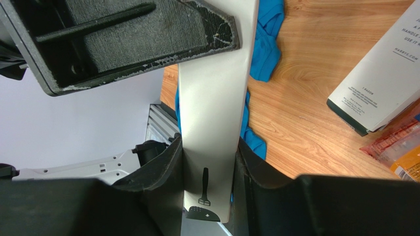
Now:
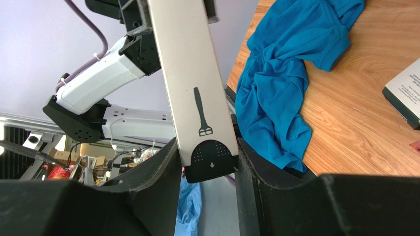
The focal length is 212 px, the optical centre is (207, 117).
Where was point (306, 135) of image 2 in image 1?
[261, 148]
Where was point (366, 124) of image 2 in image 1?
[316, 131]
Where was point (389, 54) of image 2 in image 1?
[319, 62]
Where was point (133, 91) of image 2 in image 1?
[48, 135]
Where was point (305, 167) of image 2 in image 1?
hidden
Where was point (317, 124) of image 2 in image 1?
[269, 136]
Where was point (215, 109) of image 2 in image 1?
moved
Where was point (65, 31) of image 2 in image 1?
out of view
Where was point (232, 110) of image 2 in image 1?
[175, 128]
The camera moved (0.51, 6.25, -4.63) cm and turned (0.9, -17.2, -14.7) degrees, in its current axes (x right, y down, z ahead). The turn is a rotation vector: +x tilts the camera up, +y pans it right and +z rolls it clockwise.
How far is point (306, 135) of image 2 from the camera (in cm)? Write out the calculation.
In image 1: (261, 148)
Lens distortion: small
With the camera's turn undone = (261, 148) rotated by (-0.9, 17.2, 14.7) degrees = (324, 179)
Disparity in y = 179 − 135 = 44 px
Pixels from centre = 179 − 117 = 62 px
Depth = (focal length × move down − pixels from centre × move ahead) ÷ disparity = (212 × 6.25 − 62 × (-4.63)) ÷ 44 = (1325 − (-287.06)) ÷ 44 = 1612.06 ÷ 44 = 36.6 cm
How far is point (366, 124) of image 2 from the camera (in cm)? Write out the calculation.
In image 1: (316, 131)
Lens distortion: small
With the camera's turn undone = (316, 131) rotated by (-0.9, 17.2, 14.7) degrees = (404, 181)
Disparity in y = 181 − 124 = 57 px
Pixels from centre = 181 − 117 = 64 px
Depth = (focal length × move down − pixels from centre × move ahead) ÷ disparity = (212 × 6.25 − 64 × (-4.63)) ÷ 57 = (1325 − (-296.32)) ÷ 57 = 1621.32 ÷ 57 = 28.4 cm
